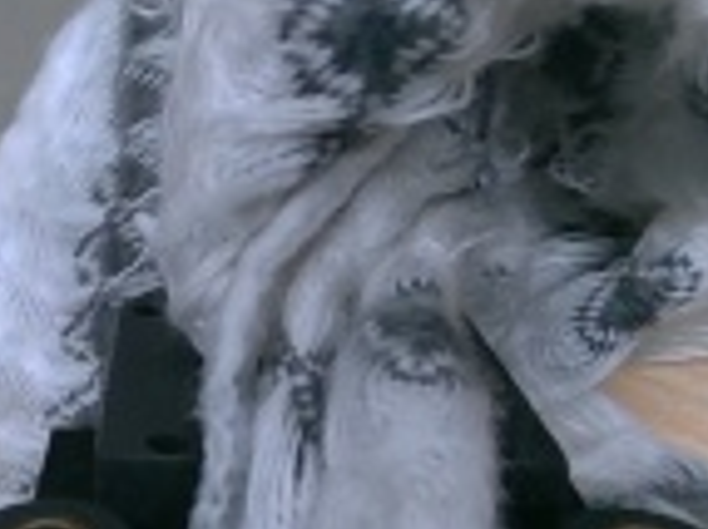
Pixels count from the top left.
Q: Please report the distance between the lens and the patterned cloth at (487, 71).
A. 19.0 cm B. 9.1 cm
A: B. 9.1 cm
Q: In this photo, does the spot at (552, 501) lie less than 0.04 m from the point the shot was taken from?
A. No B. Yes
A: A. No
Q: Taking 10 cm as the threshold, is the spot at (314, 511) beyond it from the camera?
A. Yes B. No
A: B. No
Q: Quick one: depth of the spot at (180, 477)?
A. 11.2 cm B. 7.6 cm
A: B. 7.6 cm
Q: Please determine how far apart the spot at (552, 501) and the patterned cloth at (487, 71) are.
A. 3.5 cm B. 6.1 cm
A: A. 3.5 cm
